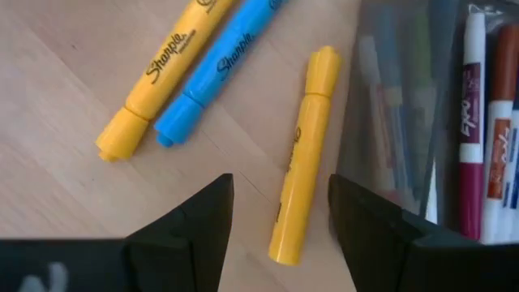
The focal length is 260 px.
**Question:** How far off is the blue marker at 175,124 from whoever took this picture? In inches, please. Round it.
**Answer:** 5 inches.

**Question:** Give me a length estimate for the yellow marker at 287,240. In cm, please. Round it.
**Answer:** Approximately 12 centimeters.

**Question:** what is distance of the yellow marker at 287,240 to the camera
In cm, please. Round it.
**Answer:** Maybe 14 centimeters.

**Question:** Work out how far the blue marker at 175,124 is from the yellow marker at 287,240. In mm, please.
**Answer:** About 83 millimeters.

